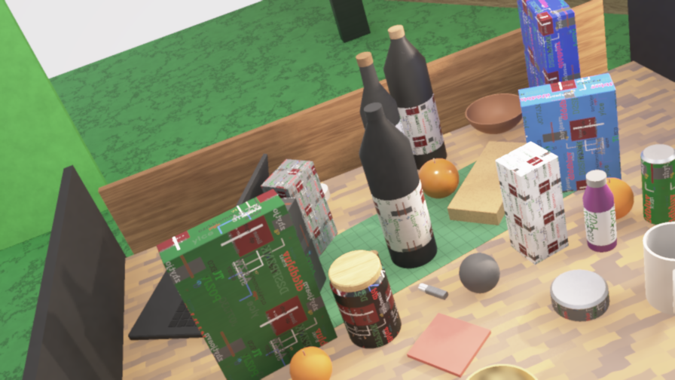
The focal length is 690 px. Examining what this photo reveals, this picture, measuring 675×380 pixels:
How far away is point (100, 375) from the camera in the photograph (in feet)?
3.68

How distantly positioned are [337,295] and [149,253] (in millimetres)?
625

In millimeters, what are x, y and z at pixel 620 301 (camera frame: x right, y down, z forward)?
(430, 170, 1048)

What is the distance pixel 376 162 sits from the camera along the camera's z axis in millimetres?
1121

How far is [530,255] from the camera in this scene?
1.16 metres

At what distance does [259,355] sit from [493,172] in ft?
1.93

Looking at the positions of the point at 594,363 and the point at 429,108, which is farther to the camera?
the point at 429,108

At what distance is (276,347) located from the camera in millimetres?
1107

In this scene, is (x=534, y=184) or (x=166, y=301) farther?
(x=166, y=301)

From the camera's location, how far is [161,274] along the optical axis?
4.753 feet

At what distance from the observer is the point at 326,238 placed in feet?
4.46

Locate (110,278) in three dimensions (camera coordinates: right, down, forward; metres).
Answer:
(-0.452, 0.176, 1.372)

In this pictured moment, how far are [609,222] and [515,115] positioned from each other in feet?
1.61

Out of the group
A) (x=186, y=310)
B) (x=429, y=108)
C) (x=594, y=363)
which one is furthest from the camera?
(x=429, y=108)

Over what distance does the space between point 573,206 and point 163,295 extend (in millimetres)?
802

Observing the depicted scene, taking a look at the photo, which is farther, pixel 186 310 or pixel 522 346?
pixel 186 310

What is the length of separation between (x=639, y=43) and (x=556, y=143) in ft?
1.68

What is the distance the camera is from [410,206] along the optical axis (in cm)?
117.1

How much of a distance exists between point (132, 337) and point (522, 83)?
1113 millimetres

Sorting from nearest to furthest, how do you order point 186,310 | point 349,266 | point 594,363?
1. point 594,363
2. point 349,266
3. point 186,310

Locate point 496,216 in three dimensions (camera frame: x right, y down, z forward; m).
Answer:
(0.291, 0.047, 1.259)

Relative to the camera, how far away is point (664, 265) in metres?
0.96

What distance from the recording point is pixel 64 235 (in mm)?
1205
